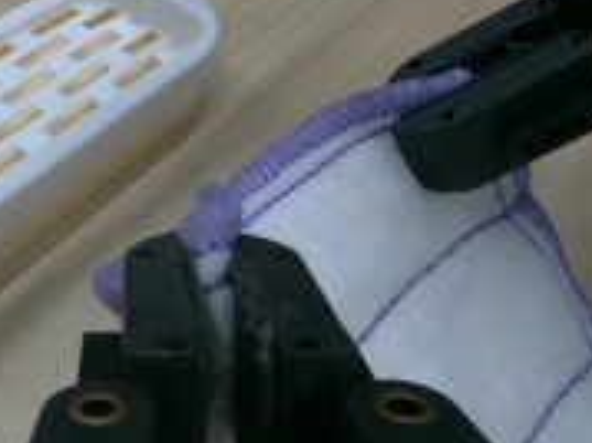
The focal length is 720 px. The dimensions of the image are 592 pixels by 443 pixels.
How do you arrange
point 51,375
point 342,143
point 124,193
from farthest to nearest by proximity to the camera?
point 124,193 → point 51,375 → point 342,143

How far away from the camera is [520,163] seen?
0.153m

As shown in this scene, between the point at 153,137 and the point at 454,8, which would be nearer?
the point at 153,137

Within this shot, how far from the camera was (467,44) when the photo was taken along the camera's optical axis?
0.159m

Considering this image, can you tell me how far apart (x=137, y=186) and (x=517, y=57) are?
11.3 cm

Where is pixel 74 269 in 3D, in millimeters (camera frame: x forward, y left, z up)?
(187, 60, -13)

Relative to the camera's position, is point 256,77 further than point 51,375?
Yes

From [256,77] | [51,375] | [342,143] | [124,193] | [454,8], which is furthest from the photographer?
[454,8]

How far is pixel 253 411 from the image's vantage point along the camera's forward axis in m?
0.081

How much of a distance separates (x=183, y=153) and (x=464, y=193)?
9.3 centimetres

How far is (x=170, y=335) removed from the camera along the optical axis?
3.07 inches

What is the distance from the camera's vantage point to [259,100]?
258 mm

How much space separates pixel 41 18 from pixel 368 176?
0.477ft

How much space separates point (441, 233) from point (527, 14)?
0.048 meters

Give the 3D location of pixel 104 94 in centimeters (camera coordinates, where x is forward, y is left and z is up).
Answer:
(21.7, 5.9, 4.0)

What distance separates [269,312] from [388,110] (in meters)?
0.083

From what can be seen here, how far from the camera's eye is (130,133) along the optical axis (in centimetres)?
20.6

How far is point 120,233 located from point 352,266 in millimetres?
91

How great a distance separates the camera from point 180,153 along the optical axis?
0.748ft

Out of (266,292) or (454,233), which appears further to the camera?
(454,233)

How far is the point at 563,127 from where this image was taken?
14.7cm

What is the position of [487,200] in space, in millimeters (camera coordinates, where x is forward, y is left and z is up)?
(176, -42, 5)

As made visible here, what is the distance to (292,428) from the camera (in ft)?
0.247
